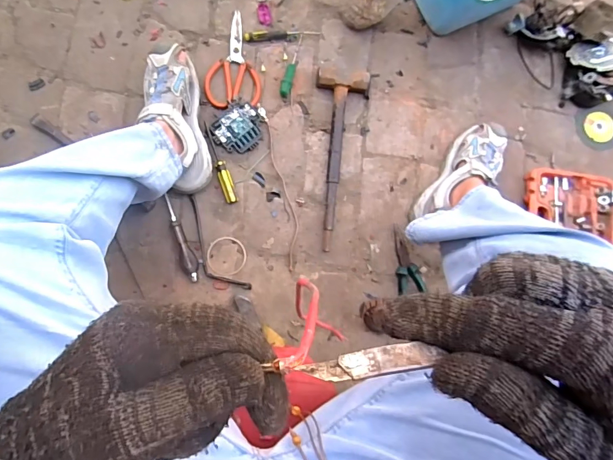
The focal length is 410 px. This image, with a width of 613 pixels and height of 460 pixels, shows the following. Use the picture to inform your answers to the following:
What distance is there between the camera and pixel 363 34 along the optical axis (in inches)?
34.27

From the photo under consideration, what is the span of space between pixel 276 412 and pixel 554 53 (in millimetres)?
1035

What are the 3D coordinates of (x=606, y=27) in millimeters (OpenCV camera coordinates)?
(586, -402, 890)

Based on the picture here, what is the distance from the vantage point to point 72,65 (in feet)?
2.414

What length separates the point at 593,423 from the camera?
17.0 centimetres

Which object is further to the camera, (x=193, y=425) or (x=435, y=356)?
(x=435, y=356)

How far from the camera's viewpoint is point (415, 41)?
90.4cm

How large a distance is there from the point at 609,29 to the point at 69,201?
3.427ft

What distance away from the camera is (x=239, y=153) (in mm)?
789

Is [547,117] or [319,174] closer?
[319,174]

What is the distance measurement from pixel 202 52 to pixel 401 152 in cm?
44.8

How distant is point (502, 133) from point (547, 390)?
2.612 feet

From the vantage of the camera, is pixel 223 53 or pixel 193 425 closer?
pixel 193 425

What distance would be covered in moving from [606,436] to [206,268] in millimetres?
663

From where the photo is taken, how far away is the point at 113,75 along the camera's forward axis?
29.35 inches

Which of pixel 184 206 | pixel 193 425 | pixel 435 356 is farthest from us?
pixel 184 206

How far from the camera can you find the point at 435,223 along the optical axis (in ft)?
2.240

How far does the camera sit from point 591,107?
0.952 meters

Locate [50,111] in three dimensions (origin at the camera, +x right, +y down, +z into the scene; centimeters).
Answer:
(-48.2, -22.4, 71.7)

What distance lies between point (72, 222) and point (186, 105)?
0.363 meters

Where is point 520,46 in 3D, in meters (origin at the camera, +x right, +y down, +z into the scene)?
(0.450, -0.392, 0.937)

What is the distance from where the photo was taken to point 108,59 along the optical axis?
2.448 ft

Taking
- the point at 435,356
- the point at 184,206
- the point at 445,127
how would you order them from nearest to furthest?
the point at 435,356, the point at 184,206, the point at 445,127
